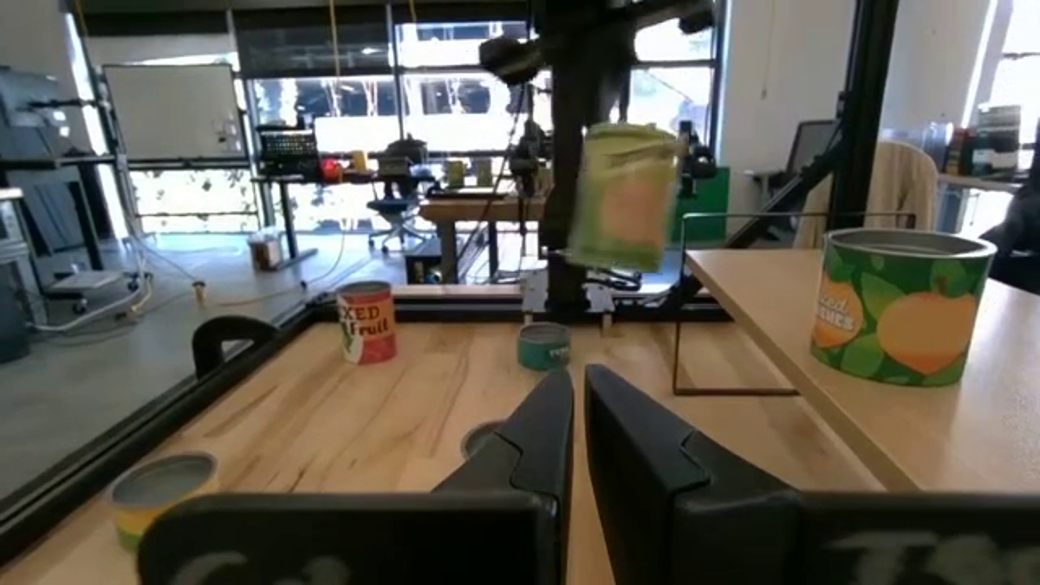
Relative to the red-labelled can at 366,322, which way is the green can at 905,304 in the photo: right or left?
=> right
Please say whether the red-labelled can at 366,322 is too wide for gripper fingers that open to 0.032 m. Write 1 for yes and 0 for no.
=> 1
Judging by depth from the camera, is the green can at 905,304 closer or farther than the red-labelled can at 366,322?
=> closer
